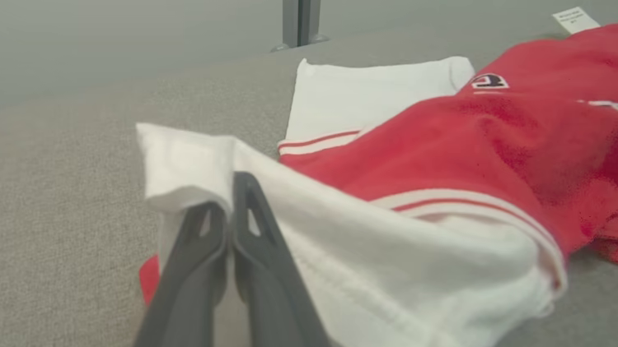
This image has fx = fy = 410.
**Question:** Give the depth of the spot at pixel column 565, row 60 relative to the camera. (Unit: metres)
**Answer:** 0.286 m

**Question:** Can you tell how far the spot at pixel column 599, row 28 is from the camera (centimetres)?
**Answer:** 33.3 cm

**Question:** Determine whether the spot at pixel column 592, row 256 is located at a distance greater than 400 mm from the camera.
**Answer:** no

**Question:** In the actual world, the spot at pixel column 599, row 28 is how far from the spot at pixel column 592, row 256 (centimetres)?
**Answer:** 22.2 cm

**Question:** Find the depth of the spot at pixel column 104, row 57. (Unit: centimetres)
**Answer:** 54.1 cm

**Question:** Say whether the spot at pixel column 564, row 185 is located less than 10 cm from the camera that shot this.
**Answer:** no

